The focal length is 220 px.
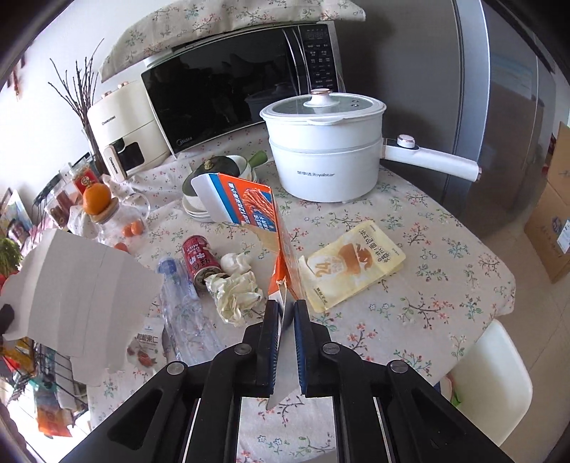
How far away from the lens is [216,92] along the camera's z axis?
0.38m

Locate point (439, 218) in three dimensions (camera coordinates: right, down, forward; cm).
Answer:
(28.5, -5.9, 33.5)

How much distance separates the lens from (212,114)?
0.42 metres

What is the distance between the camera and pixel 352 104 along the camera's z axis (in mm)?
318

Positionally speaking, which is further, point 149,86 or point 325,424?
point 149,86

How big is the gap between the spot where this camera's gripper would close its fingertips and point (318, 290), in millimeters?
168

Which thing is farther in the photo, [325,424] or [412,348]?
[412,348]

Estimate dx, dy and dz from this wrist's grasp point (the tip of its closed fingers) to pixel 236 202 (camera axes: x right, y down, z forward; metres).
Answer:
(-0.043, -0.077, 0.046)

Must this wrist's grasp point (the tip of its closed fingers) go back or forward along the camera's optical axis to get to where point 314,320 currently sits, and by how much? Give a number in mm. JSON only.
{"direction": "forward", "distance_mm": 141}

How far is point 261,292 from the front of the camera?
0.932ft

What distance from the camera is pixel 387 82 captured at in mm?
439

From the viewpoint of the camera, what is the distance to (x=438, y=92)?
11.82 inches

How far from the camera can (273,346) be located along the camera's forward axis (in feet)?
0.27

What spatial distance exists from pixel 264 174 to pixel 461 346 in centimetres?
52.7

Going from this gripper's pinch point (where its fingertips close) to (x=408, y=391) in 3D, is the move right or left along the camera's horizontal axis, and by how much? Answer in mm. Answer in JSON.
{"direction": "right", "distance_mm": 38}

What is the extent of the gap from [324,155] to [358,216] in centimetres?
12.7

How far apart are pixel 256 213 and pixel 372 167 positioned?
11.48 inches

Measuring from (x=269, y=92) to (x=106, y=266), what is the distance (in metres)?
0.49

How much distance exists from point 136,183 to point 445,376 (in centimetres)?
77.9

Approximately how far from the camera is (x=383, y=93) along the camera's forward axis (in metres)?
0.49

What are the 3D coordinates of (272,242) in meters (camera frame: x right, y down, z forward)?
(-0.013, -0.008, 0.201)

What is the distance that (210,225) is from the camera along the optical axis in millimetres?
427

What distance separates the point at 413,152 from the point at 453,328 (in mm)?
298

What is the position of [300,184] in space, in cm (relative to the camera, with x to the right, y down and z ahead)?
(2.6, -12.0, 38.7)

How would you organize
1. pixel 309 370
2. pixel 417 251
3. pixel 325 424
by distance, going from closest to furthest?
pixel 309 370 < pixel 325 424 < pixel 417 251

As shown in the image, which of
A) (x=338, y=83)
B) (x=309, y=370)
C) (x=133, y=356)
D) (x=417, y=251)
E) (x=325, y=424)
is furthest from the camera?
(x=338, y=83)

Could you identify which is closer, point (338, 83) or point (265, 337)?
point (265, 337)
